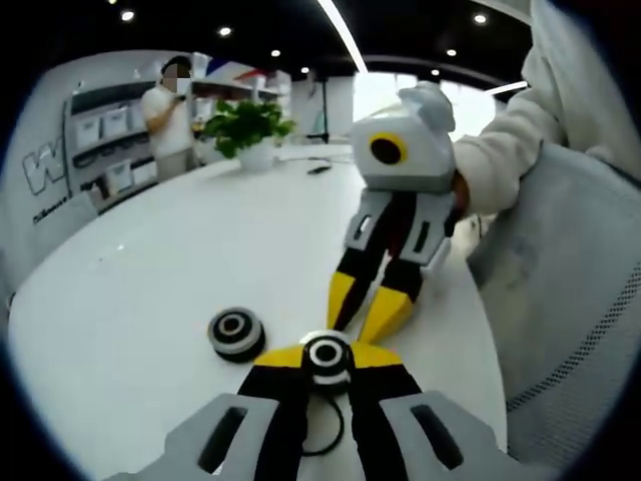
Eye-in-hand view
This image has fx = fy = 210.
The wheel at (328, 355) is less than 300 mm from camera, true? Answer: yes
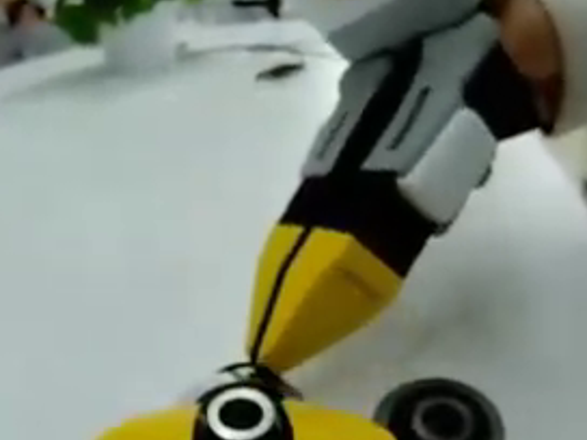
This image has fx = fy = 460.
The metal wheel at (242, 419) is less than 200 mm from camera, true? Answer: yes
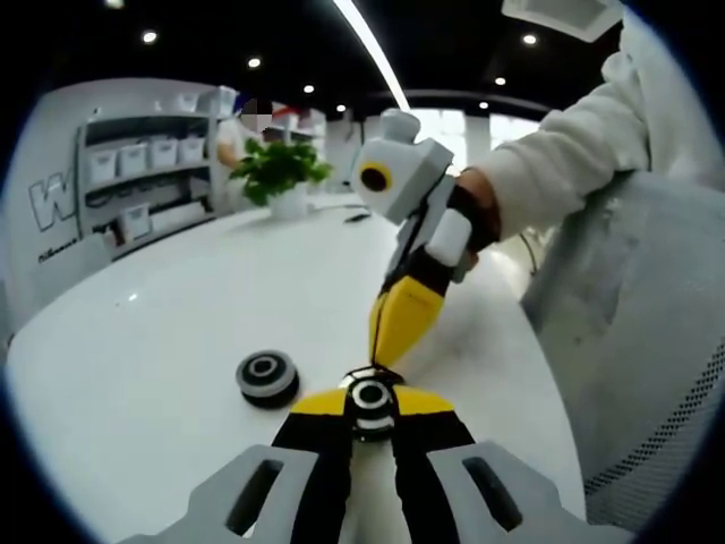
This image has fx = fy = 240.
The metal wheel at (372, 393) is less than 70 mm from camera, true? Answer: no
